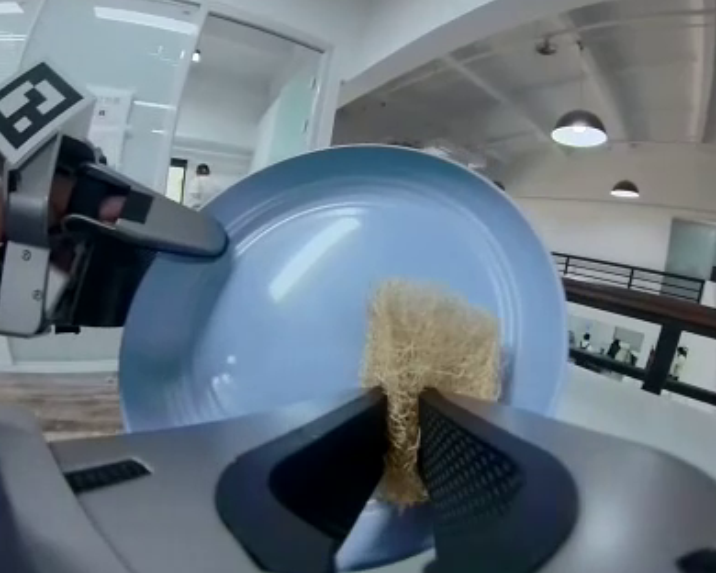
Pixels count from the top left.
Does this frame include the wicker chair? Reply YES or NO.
NO
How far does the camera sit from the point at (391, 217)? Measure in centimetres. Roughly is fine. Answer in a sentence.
It's 20 cm away.
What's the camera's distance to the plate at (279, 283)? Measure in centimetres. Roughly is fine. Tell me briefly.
Roughly 21 cm.
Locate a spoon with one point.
I don't see a spoon.
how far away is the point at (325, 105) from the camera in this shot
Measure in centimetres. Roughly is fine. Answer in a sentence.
The camera is 189 cm from the point at (325, 105).
